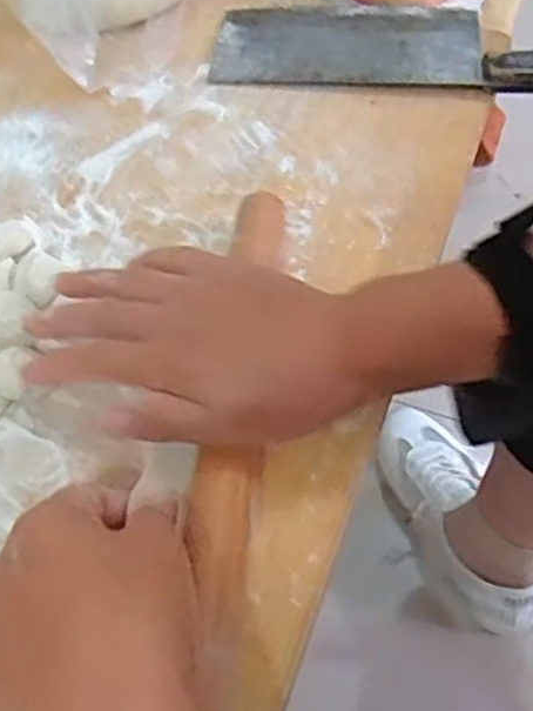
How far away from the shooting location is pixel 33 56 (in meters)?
0.529

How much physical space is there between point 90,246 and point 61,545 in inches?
8.33

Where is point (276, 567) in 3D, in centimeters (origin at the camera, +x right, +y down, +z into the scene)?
(0.4, 8.7, 35.3)

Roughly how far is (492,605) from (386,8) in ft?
1.780

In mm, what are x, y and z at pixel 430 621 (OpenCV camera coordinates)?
(160, 254, 827)

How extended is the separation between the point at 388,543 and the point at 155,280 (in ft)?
2.008

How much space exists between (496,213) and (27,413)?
35.11 inches

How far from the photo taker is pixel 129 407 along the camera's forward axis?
35.3 centimetres

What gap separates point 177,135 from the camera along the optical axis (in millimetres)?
486

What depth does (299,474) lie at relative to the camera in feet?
1.222

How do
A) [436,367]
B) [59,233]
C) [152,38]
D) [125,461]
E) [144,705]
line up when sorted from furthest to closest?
1. [152,38]
2. [59,233]
3. [125,461]
4. [436,367]
5. [144,705]

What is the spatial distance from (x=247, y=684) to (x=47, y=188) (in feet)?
0.963

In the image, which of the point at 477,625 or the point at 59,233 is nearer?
the point at 59,233

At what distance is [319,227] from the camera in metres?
0.446

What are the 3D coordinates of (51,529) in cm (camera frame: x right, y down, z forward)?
(-7.3, 5.8, 28.4)

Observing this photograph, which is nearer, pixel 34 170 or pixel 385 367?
pixel 385 367

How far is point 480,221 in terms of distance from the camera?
113.9 centimetres

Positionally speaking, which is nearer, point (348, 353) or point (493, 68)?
point (348, 353)

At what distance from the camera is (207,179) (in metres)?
0.468

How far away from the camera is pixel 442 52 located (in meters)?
0.503

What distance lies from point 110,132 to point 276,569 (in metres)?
0.286

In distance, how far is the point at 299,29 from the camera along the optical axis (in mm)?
530

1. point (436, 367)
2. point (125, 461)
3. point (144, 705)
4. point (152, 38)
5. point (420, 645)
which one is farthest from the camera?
point (420, 645)
